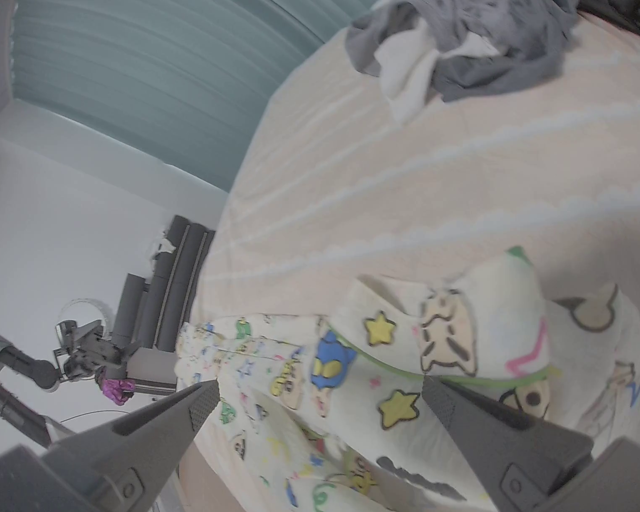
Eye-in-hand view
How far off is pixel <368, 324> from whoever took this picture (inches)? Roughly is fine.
~5 inches.
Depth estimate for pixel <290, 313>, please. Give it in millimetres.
~236 millimetres.
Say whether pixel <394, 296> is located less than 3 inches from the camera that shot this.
No.
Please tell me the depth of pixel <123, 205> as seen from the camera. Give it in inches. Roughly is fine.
~59 inches.
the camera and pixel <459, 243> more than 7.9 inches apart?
No.
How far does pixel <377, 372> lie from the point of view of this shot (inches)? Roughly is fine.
~5 inches.
